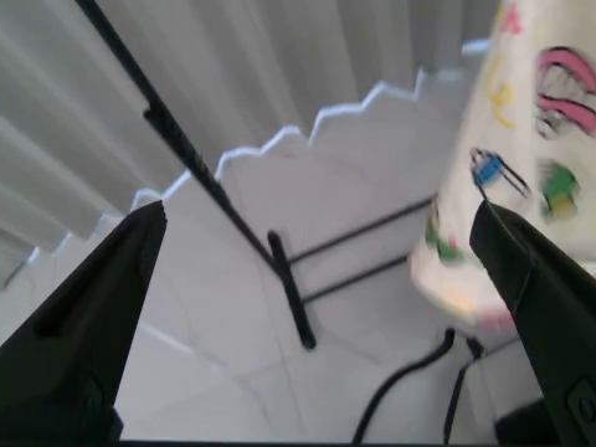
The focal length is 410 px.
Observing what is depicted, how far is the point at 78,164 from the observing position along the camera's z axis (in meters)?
1.39

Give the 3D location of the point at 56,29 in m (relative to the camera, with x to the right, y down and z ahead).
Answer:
(-0.664, -0.535, 1.082)

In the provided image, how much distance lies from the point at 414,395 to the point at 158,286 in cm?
88.6

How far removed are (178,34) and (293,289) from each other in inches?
32.74

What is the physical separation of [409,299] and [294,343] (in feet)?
1.13

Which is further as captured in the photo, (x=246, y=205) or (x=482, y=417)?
(x=246, y=205)

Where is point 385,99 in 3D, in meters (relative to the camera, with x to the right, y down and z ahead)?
(0.329, -0.464, 1.524)

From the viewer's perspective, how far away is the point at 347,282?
1.20 meters

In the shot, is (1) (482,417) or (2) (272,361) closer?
(1) (482,417)

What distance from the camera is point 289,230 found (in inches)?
53.34

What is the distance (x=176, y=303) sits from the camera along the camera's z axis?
4.377 ft

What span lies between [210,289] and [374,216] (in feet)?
1.92

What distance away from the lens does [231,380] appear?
1152 millimetres

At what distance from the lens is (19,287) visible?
157.6 cm

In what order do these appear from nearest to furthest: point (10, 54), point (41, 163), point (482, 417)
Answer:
point (482, 417) < point (10, 54) < point (41, 163)

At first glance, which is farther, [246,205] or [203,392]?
[246,205]

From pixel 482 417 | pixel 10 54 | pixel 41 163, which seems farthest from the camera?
pixel 41 163

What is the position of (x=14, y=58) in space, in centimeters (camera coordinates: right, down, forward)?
(-79.0, -45.9, 109.2)

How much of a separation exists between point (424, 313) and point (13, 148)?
4.457 feet

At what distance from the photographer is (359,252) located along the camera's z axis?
1.24m

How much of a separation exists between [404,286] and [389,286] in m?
0.04

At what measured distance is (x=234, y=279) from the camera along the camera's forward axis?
1.32 m

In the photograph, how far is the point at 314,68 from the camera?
4.590 ft
